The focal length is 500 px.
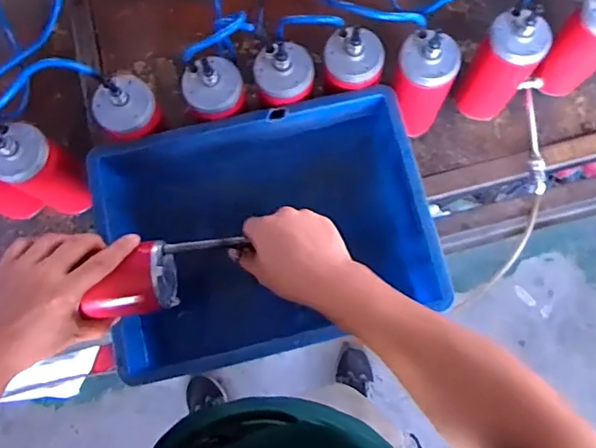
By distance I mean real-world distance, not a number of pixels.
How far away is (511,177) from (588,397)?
97.6 cm

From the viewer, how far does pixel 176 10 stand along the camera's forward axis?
0.861m

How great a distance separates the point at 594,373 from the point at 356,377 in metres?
0.662

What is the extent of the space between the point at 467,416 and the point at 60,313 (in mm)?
381

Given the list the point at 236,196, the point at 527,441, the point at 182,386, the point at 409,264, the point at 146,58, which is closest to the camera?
the point at 527,441

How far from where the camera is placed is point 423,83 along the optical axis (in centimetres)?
63.2

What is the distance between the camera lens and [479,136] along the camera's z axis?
30.98 inches

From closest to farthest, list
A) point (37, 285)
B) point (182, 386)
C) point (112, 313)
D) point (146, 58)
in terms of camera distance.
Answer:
point (37, 285)
point (112, 313)
point (146, 58)
point (182, 386)

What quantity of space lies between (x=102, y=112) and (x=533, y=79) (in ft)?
1.973

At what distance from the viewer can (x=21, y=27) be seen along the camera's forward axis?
879mm

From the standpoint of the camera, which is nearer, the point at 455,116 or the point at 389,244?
the point at 389,244

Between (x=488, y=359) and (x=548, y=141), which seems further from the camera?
(x=548, y=141)

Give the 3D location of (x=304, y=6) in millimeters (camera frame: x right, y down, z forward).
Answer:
(11, -353, 819)

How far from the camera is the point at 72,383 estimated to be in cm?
136.8

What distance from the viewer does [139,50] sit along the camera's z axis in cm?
82.4

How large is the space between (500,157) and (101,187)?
0.581 m

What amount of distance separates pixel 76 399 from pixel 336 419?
108.8 cm

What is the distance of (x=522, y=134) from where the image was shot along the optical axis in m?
0.773

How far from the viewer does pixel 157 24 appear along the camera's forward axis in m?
0.828

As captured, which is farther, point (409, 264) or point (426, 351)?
point (409, 264)

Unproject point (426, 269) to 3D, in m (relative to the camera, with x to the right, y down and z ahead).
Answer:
(0.159, 0.056, 0.622)

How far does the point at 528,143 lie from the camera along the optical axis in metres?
0.769

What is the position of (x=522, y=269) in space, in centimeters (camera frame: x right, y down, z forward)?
(66.7, 13.4, 150.3)
